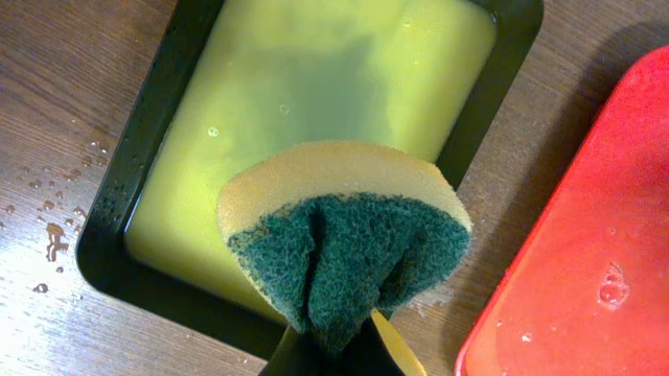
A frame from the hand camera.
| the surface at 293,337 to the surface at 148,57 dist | 0.226 metres |
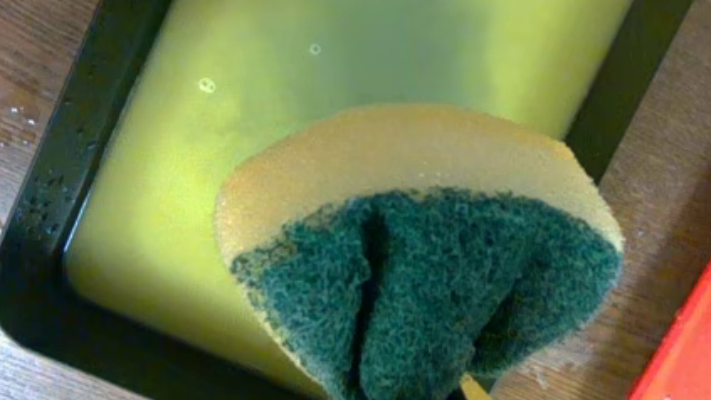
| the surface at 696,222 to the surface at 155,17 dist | 0.250 metres |
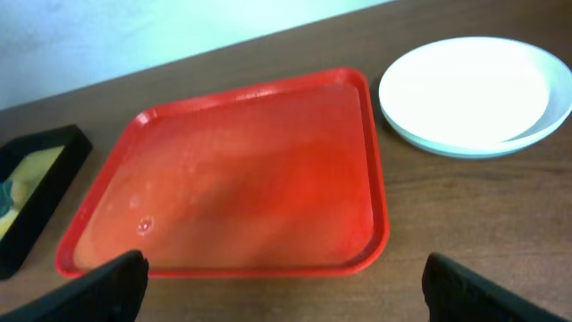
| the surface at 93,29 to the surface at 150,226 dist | 0.495 metres |
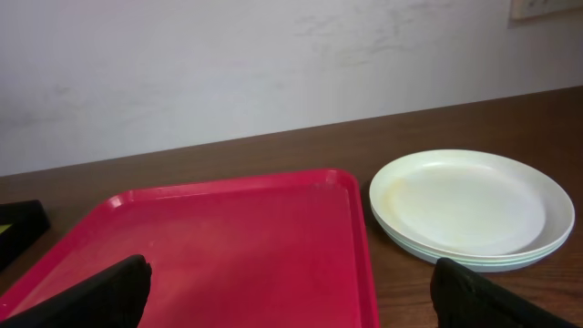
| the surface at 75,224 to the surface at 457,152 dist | 0.579 metres |
